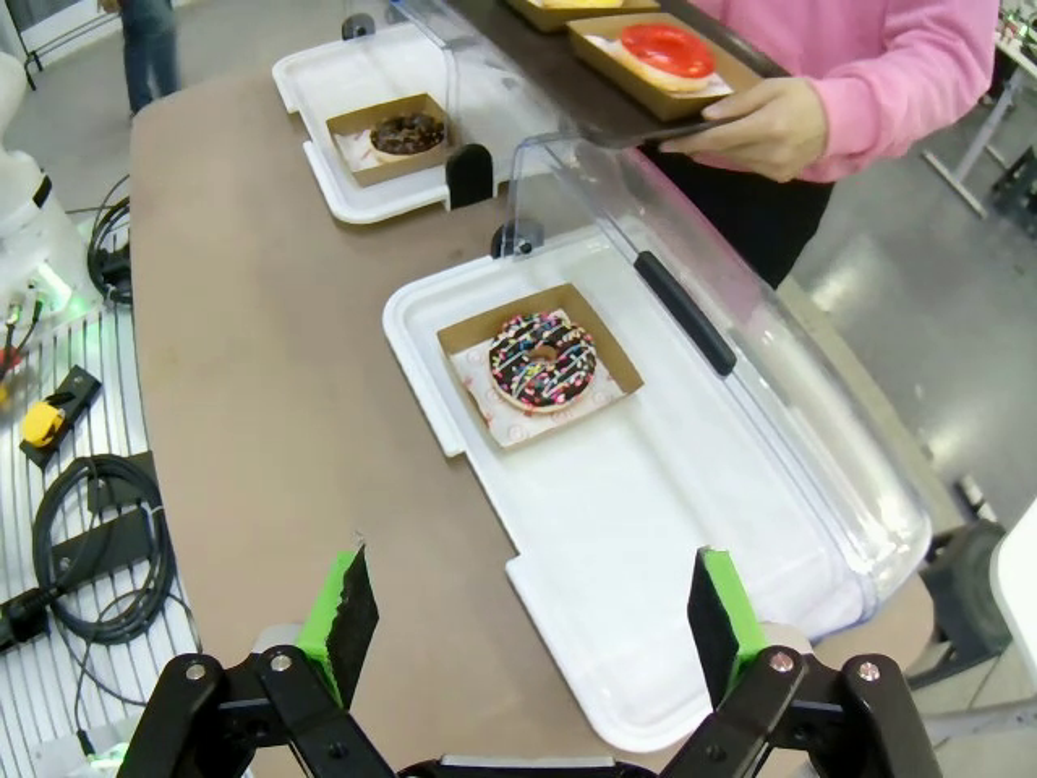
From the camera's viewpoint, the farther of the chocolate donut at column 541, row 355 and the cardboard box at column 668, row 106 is the chocolate donut.
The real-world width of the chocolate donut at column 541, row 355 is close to 9.1 cm.
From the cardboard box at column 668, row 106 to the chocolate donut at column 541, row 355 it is 23.5 cm.
